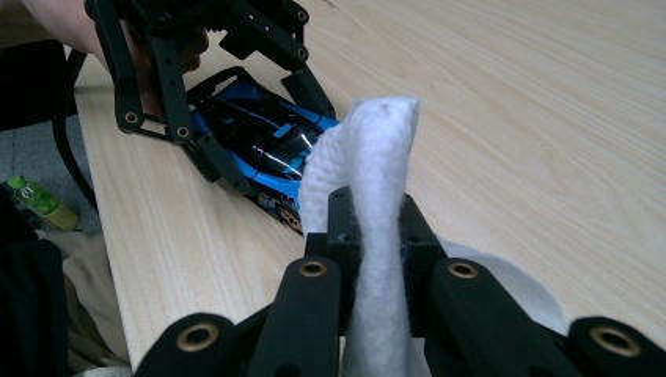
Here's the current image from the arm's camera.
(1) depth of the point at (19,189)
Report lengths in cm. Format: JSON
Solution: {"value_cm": 89.8}
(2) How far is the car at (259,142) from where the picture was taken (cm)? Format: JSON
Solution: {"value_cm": 20.0}
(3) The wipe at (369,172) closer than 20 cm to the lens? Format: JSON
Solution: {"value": true}
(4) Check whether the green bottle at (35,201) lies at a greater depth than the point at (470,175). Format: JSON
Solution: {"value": true}
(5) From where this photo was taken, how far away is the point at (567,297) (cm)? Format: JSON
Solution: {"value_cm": 15.5}
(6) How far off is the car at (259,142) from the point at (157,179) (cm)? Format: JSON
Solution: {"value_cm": 7.8}
